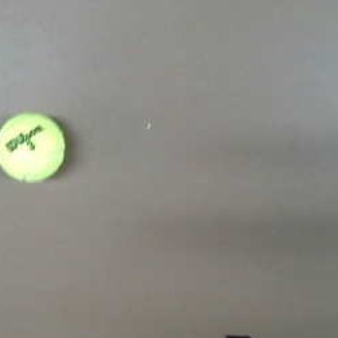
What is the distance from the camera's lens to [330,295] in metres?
0.596

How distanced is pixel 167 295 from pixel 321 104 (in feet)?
0.862

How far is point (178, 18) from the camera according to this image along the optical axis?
54.8cm

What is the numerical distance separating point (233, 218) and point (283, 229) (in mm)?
55

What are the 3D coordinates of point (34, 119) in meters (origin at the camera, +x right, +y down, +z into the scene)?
(-0.132, -0.049, 0.501)

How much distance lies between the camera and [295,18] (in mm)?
558

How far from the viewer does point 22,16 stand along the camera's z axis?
0.534m

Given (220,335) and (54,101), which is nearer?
(54,101)

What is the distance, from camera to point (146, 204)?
56.8cm

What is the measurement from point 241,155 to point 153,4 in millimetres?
184

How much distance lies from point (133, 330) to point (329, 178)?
0.884ft

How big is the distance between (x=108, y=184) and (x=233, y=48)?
0.195 metres

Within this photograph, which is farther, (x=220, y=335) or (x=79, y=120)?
(x=220, y=335)

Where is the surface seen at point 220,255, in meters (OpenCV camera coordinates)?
(0.054, 0.094, 0.581)

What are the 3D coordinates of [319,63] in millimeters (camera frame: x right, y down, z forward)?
(155, -110, 566)

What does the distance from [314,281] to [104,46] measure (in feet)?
1.121

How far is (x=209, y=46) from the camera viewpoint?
554mm

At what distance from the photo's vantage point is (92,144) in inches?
21.88

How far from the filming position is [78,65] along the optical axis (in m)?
0.545

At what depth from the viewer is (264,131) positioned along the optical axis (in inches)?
22.41
